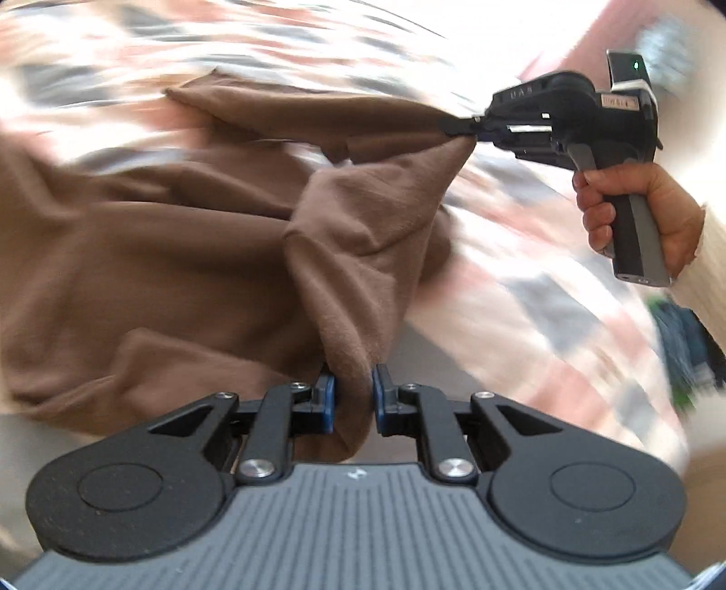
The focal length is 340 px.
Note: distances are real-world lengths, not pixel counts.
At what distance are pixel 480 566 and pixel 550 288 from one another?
39.0 cm

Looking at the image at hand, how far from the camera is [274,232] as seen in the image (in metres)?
0.211

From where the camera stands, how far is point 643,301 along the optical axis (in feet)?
1.672

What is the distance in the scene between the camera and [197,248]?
19.6 centimetres

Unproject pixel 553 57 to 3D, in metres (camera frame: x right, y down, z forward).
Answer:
(1.166, -1.399, 1.430)

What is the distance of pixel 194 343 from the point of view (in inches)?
7.24

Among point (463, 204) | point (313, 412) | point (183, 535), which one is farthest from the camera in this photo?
point (463, 204)

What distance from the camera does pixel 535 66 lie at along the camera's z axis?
1547mm

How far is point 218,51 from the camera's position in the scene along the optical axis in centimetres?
37.6

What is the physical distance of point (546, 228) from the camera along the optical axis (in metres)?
0.458

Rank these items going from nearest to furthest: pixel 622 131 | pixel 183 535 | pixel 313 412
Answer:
pixel 183 535, pixel 313 412, pixel 622 131

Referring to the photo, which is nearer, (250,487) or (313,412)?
(250,487)

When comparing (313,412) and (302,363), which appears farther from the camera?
(302,363)

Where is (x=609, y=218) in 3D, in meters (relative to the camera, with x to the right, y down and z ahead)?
(0.169, -0.049, 0.181)

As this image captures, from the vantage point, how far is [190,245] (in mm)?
195

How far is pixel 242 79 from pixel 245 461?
43.9 centimetres

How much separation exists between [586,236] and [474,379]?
44.2cm

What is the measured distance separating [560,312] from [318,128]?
0.327 metres

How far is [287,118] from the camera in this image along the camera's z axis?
27.9cm

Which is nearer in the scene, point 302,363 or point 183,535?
point 183,535

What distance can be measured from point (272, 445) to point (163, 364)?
131 millimetres

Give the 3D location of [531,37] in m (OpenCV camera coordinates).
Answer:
(1.139, -1.672, 1.559)

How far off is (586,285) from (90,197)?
58.5cm
